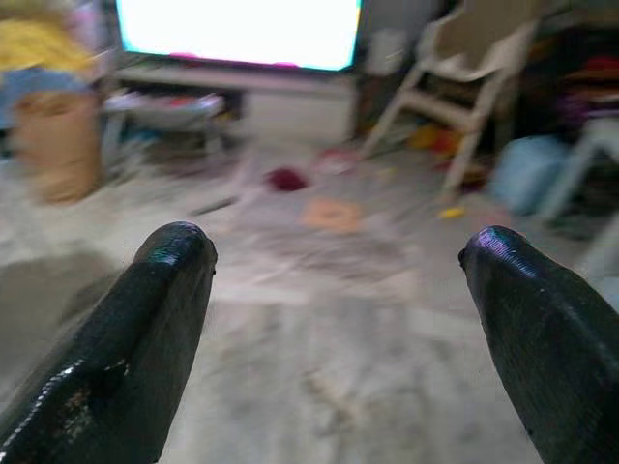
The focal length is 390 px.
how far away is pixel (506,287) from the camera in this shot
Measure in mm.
82
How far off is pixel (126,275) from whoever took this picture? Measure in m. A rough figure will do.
0.07
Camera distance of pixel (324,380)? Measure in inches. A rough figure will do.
38
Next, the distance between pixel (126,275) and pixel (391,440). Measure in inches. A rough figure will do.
38
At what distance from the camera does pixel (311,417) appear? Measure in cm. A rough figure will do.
90
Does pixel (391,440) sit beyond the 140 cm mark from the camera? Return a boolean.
False
